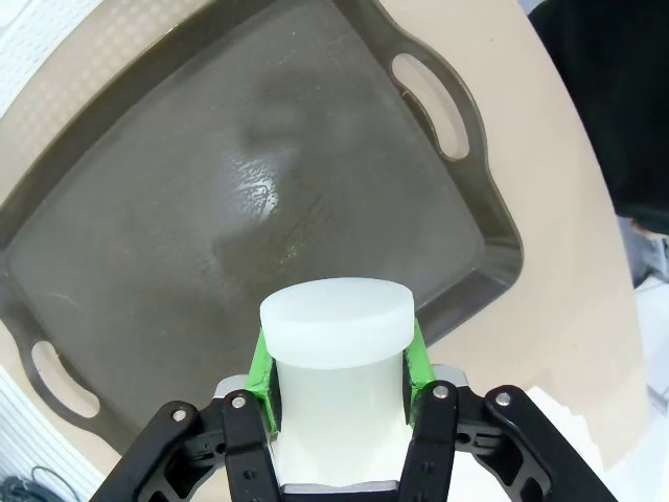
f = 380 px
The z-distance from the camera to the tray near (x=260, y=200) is 255 millimetres.
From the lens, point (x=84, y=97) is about 223 millimetres away.
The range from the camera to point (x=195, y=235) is 257 millimetres.
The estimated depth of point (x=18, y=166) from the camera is 228 millimetres.
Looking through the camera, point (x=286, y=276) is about 271 millimetres away.
